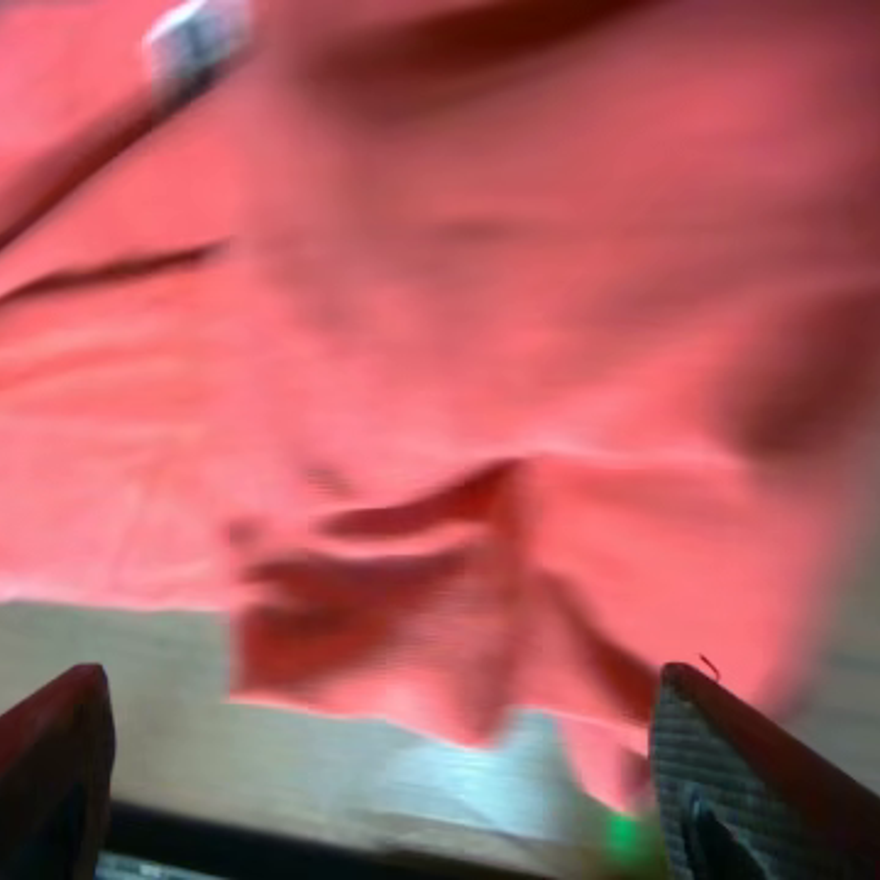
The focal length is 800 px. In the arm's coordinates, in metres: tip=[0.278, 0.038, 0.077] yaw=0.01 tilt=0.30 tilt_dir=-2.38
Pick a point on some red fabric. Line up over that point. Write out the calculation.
Red fabric: at (448, 431)
Where the gripper would land: (477, 352)
Gap right in the image ~ -0.005 m
Gap up in the image ~ -0.020 m
Image right, in the arm's axes = (cos(yaw), sin(yaw)) = (cos(0.01), sin(0.01)) = (1.000, 0.010)
Image up, in the arm's axes = (-sin(yaw), cos(yaw)) = (-0.010, 1.000)
Move = gap right * image right + gap up * image up = -0.005 * (1.000, 0.010) + (-0.020) * (-0.010, 1.000) = (-0.005, -0.020) m
Target = tip + move = (0.278, 0.038) + (-0.005, -0.020) = (0.273, 0.018) m
Distance to move = sqrt((-0.005)**2 + (-0.020)**2) = 0.021 m
Lined up before the move (within 0.02 m)? 0.021 >= 0.02, so no
